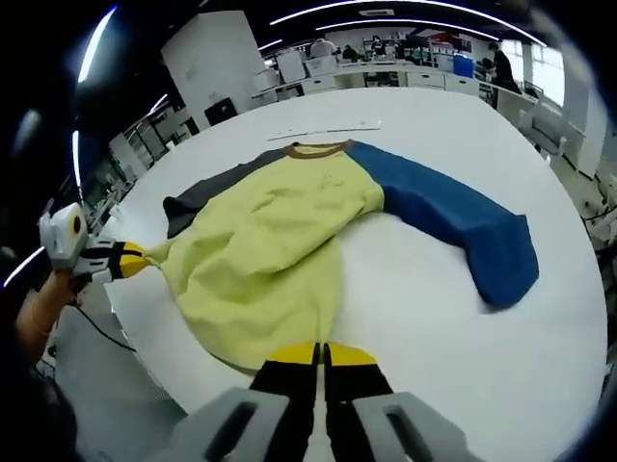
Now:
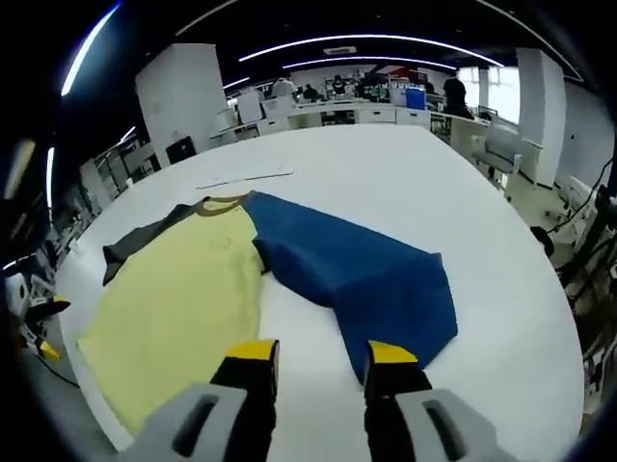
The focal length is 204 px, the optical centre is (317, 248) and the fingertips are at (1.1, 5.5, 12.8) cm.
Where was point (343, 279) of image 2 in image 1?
[467, 224]
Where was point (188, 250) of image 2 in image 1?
[292, 190]
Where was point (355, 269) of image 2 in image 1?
[470, 217]
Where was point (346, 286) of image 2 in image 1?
[471, 229]
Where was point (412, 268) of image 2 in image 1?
[510, 223]
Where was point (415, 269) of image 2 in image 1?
[512, 225]
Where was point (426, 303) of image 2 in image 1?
[520, 251]
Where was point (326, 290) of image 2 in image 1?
[454, 230]
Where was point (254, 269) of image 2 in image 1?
[371, 208]
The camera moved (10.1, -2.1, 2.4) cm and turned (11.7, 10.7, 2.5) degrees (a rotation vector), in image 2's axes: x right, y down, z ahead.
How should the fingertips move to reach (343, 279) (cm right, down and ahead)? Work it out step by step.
In image 1: (467, 224)
Lens distortion: too large to triangulate
Estimated depth ≈ 17.9 cm
Right of the camera = (x - centre x) · depth / focal length = (343 - 317) · 17.9 / 204 = 2.3 cm
Down from the camera = (y - centre y) · depth / focal length = (279 - 248) · 17.9 / 204 = 2.7 cm
From the fingertips = (right, down, depth) - fingertips = (2.3, 2.7, 17.9) - (1.1, 5.5, 12.8) = (1.2, -2.8, 5.1) cm
Would closing now pinch that exact spot? no
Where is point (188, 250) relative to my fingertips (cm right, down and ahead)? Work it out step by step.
In image 1: (292, 190)
Lens distortion: too large to triangulate
Estimated depth ≈ 26.4 cm
Right of the camera ≈ -19.6 cm
Down from the camera ≈ 0.4 cm
From the fingertips = (right, down, depth) - fingertips = (-19.6, 0.4, 26.4) - (1.1, 5.5, 12.8) = (-20.7, -5.1, 13.6) cm
Would closing now pinch that exact spot? no
